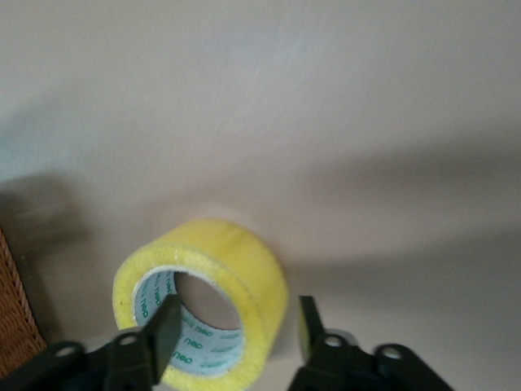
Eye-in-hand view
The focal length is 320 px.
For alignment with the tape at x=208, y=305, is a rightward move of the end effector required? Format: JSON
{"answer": false}
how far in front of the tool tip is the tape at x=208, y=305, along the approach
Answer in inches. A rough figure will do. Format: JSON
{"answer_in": 3}
